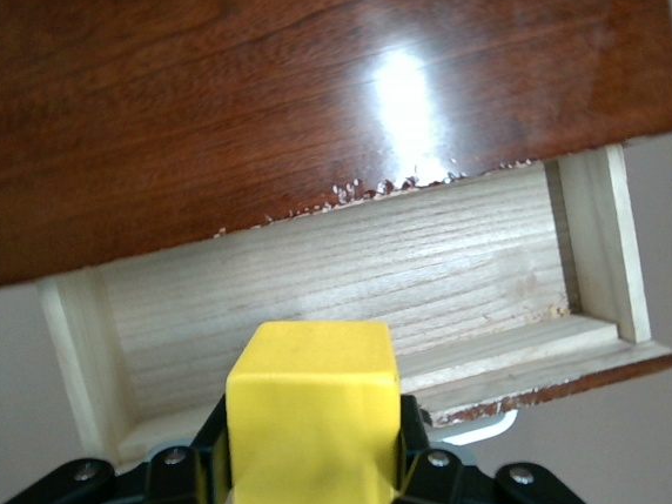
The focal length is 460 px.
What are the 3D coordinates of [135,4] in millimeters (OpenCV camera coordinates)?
(-87, -108, 199)

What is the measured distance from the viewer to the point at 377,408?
127 millimetres

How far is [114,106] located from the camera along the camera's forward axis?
20.0 centimetres

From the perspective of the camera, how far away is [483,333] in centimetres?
29.8

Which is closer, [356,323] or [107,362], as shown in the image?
[356,323]

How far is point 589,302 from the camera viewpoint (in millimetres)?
292

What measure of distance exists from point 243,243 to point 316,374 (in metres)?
0.17

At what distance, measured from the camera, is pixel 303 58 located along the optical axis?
0.661ft

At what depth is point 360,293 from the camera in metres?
0.29

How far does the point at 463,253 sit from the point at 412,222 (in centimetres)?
3.9

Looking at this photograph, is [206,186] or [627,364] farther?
[627,364]

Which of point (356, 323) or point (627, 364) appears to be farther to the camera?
point (627, 364)

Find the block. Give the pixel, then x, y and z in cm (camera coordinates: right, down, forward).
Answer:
[314,435], at (-0.6, 5.2, 12.9)

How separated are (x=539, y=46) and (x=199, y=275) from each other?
226 mm

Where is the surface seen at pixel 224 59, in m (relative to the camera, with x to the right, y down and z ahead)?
(-0.049, -0.085, 0.201)

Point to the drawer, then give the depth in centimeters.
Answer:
(361, 294), 29.2 centimeters

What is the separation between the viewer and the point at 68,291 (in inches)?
9.88

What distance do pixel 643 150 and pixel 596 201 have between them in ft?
0.66

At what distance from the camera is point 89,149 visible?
0.20 m
